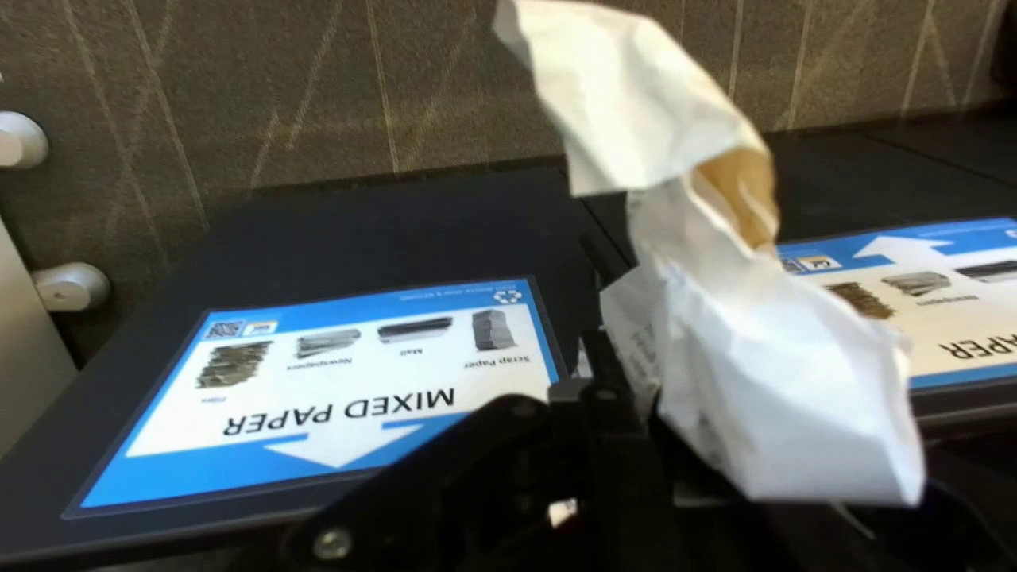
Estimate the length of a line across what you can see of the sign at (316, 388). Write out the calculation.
Real size: about 28.3 cm
Edge pixels: (140, 415), (556, 353)
Size in pixels = sqrt((556 - 140)^2 + (415 - 353)^2) = 421 px
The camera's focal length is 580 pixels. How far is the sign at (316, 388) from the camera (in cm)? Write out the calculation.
Depth = focal length * real size / size in pixels = 580 * 28.3 / 421 = 39.0 cm
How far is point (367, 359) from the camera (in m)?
0.428
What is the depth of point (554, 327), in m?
0.452
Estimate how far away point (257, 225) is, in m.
0.744
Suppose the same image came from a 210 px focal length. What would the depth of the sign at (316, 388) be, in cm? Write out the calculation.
Depth = focal length * real size / size in pixels = 210 * 28.3 / 421 = 14.1 cm
